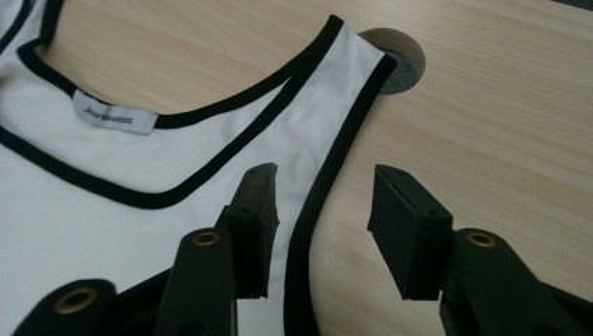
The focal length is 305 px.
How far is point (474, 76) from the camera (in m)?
0.184
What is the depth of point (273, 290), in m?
0.150
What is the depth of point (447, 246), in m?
0.071
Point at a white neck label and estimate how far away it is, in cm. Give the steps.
Position in the image: (113, 110)
Edges: (108, 128), (115, 106)
Span in pixels = √((115 - 108)² + (128 - 106)²) = 23 px
True span ≈ 1.5 cm
Distance = focal length · true span / span in pixels = 305 · 1.5 / 23 = 19.9 cm
